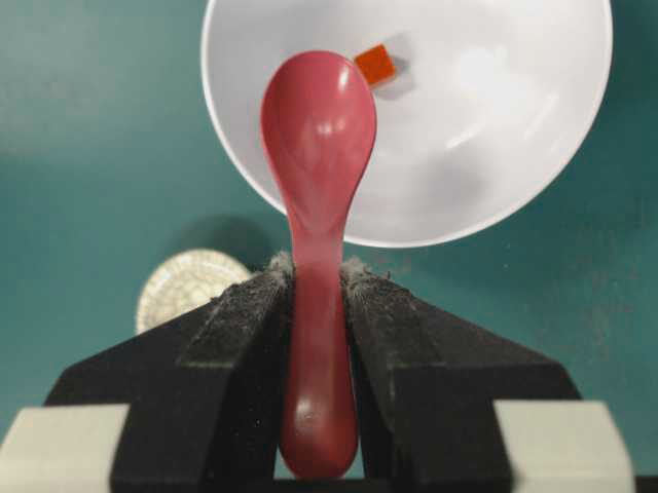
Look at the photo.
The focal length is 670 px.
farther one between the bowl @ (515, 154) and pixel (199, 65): Pixel (199, 65)
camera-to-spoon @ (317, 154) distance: 17 centimeters
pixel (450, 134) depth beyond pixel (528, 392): 22 centimeters
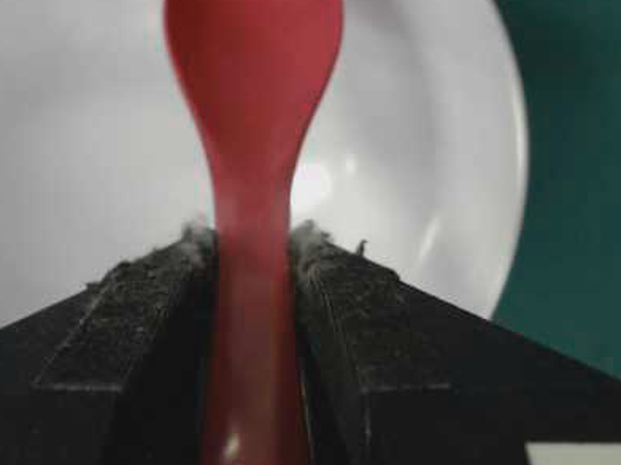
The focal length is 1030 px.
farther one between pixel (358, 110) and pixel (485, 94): Pixel (358, 110)
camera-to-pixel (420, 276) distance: 24 centimeters
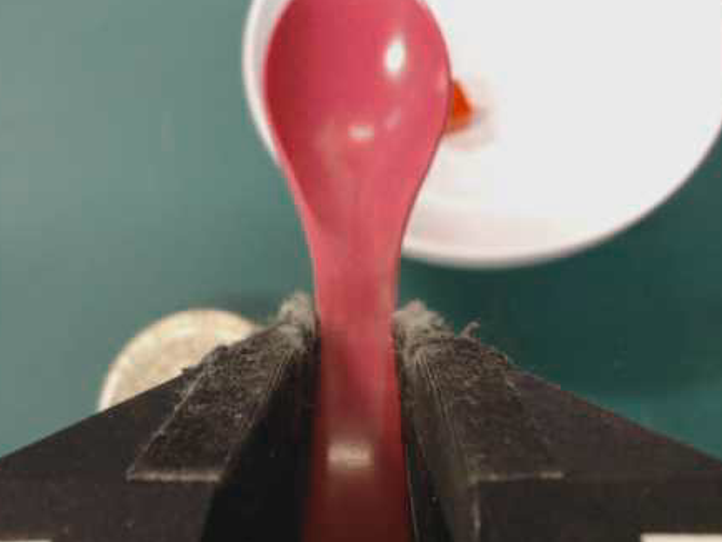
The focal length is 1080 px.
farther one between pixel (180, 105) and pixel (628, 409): Pixel (180, 105)
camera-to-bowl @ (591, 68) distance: 40 centimeters
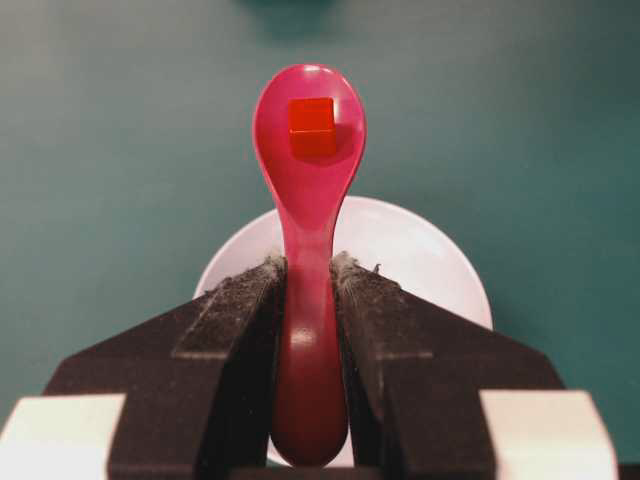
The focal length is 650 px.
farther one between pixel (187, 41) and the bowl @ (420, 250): Pixel (187, 41)
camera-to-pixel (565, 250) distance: 43 centimeters
